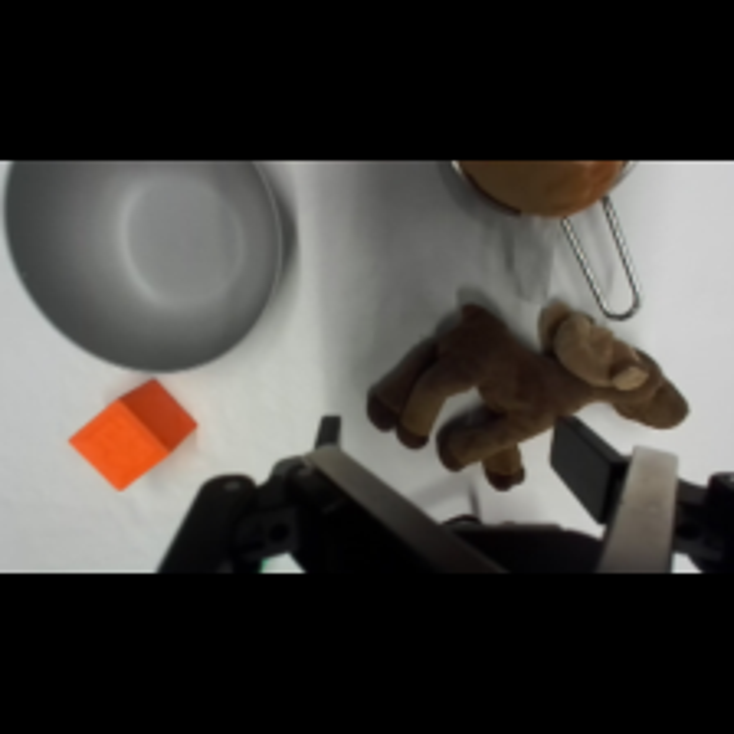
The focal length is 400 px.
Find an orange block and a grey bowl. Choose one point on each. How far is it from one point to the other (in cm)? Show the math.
Orange block: pixel (142, 427), depth ≈ 29.1 cm
Grey bowl: pixel (145, 267), depth ≈ 30.6 cm
Gap in the image plane ≈ 12.3 cm
Depth gap = 30.6 - 29.1 = 1.5 cm
Straight-line distance = √(gap in the image plane² + depth gap²) = √(12.3² + 1.5²) = 12.4 cm
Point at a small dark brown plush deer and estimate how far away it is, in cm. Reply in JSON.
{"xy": [522, 391], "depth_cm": 28.4}
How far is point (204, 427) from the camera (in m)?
0.343
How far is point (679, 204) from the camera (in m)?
0.293
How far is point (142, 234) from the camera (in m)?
0.301
